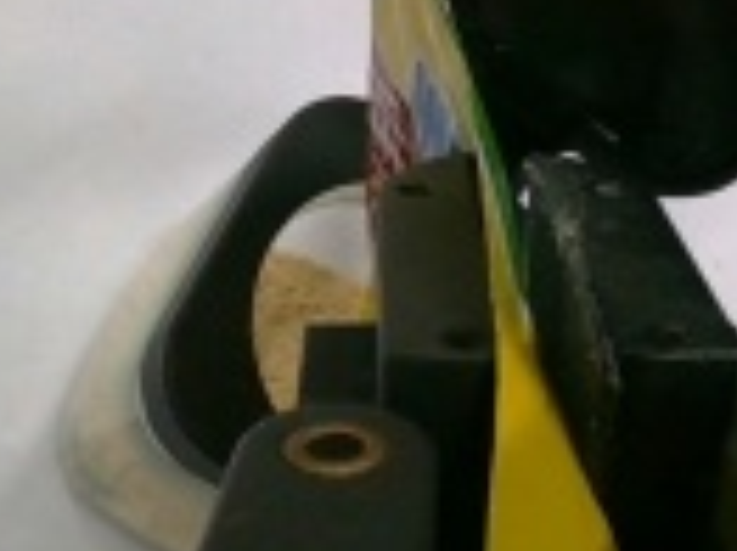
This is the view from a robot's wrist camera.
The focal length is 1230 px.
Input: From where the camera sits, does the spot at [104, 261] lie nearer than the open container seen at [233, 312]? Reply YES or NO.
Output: NO.
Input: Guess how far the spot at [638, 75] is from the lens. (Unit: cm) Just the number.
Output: 21.5
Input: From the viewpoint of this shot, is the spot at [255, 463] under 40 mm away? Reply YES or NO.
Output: NO.
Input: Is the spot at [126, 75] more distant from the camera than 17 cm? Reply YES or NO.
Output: YES.
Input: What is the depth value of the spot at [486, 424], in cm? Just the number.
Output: 8.5
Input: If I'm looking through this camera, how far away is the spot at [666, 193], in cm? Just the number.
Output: 23.2
